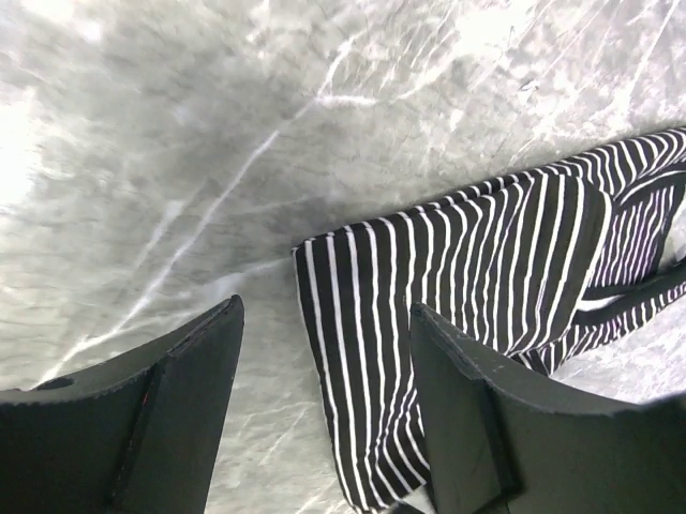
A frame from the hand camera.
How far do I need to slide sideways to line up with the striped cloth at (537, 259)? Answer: right by 125 mm
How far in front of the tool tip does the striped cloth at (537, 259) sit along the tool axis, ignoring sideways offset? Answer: about 83 mm
